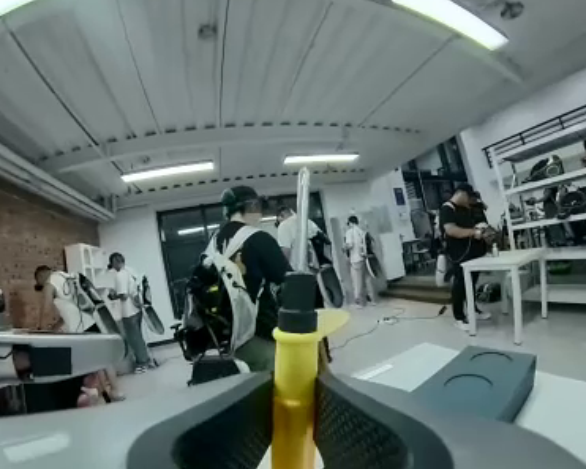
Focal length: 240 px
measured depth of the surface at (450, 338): 204.3 centimetres
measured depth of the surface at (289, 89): 244.5 centimetres
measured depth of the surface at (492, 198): 633.4 centimetres
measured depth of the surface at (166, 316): 407.7 centimetres
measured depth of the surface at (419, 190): 561.7 centimetres
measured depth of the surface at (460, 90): 260.9 centimetres
